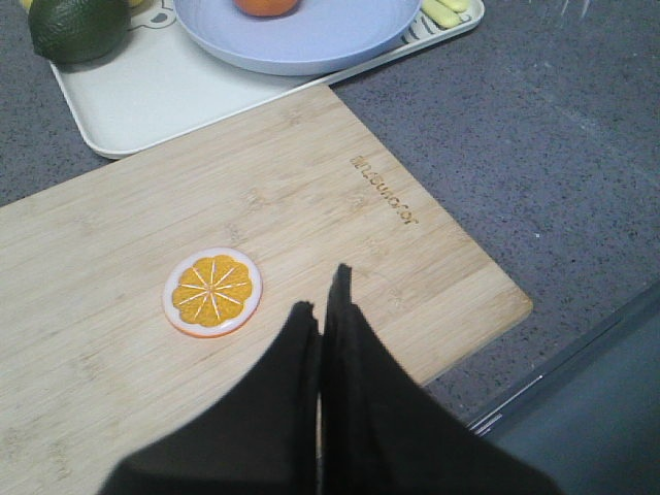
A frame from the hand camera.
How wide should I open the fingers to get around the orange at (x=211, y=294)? Around 5.7 cm across.
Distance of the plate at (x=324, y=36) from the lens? 47.8 cm.
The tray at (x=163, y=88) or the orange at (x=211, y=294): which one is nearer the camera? The orange, I think.
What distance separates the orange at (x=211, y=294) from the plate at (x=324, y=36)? Straight line: 29.0 cm.
